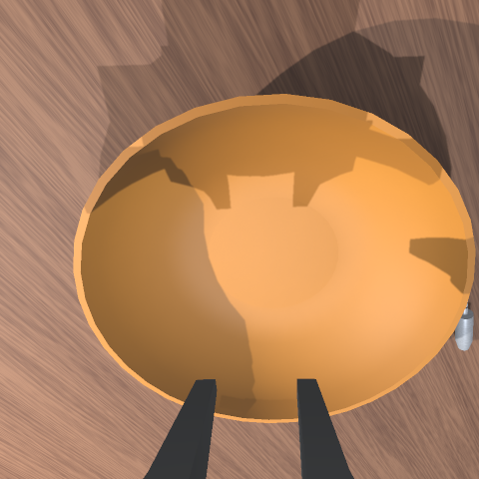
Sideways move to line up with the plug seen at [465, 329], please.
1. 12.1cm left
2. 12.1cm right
2. 12.1cm right
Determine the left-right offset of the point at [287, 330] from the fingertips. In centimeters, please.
1.5cm right
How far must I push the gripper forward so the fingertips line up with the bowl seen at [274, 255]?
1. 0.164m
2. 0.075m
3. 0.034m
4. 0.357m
2. 0.075m
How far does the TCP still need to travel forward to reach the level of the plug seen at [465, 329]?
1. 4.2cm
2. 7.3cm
2. 7.3cm
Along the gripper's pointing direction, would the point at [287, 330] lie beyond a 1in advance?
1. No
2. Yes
2. Yes
